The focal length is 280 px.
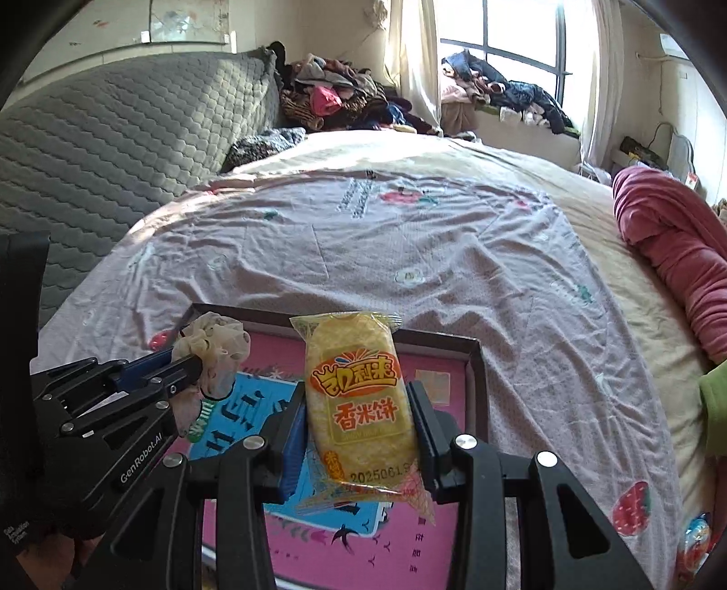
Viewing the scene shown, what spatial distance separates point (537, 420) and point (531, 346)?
85 millimetres

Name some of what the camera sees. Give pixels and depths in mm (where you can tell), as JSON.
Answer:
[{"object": "scrunchie", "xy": [213, 341], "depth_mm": 176}, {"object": "yellow rice-cracker packet", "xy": [358, 400], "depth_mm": 102}, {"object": "rolled pink blanket", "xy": [672, 236]}]

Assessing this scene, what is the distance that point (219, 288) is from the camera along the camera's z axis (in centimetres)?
33.4

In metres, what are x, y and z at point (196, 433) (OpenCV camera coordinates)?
(-0.149, 0.105, 0.206)

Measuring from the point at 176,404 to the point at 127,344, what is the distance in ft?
0.741

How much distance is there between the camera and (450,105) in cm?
168.8

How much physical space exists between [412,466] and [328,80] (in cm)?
183.8

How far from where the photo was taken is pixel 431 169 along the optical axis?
66.6 centimetres

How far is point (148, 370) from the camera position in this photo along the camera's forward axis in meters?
0.141

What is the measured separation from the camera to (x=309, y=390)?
10.9cm

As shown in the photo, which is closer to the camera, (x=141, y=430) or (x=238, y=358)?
(x=141, y=430)

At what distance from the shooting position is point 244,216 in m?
0.463

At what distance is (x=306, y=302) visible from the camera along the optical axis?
0.981 feet

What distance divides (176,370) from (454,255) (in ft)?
1.109

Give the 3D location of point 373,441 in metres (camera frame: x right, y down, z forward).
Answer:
(0.004, 0.044, 0.092)

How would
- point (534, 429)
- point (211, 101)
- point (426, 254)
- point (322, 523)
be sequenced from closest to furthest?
point (322, 523)
point (534, 429)
point (426, 254)
point (211, 101)

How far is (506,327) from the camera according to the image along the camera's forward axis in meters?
0.272

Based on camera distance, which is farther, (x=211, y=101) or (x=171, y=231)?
(x=211, y=101)
